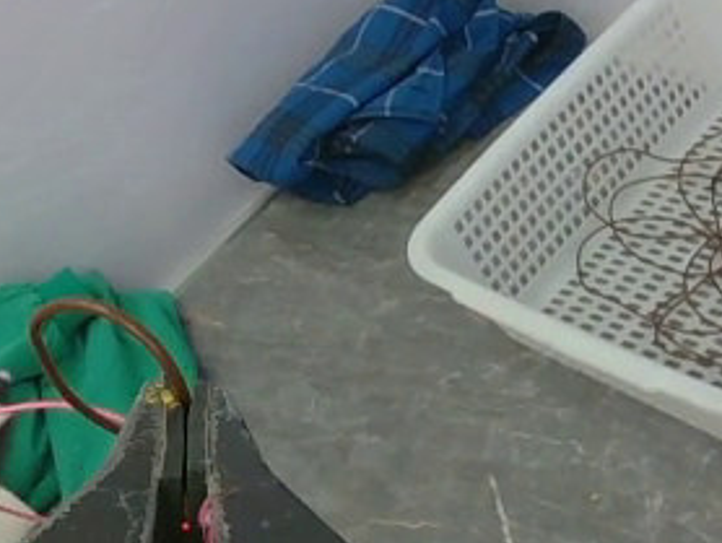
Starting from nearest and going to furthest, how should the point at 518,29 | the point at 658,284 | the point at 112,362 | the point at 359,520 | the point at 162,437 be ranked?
the point at 162,437, the point at 359,520, the point at 658,284, the point at 112,362, the point at 518,29

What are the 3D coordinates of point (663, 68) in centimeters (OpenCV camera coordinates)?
(21.9, -14.9, 78.7)

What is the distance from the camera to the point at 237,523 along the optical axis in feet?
0.30

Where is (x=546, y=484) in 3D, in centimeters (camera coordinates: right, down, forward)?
(11.2, 13.1, 65.2)

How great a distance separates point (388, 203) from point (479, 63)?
139 mm

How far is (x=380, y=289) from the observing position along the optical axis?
0.81 meters

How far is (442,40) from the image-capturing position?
2.894 feet

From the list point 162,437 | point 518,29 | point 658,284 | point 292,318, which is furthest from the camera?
point 518,29

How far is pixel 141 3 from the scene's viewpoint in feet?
2.80

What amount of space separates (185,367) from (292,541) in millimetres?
709

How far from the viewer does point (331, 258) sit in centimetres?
85.5

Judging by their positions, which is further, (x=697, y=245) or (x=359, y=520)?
(x=697, y=245)

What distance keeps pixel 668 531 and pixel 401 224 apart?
0.34 meters

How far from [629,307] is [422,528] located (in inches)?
8.02

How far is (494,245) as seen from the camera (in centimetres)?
71.9

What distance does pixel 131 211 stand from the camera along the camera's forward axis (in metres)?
0.92

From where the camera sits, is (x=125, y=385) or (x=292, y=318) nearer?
(x=125, y=385)

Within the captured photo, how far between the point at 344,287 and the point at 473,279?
0.15 m

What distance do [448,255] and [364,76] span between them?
0.837ft

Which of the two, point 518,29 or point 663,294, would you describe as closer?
point 663,294

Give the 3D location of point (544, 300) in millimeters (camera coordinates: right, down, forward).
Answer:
(125, 20, 740)

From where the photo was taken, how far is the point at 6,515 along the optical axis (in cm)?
29.0

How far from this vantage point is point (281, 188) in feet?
2.86
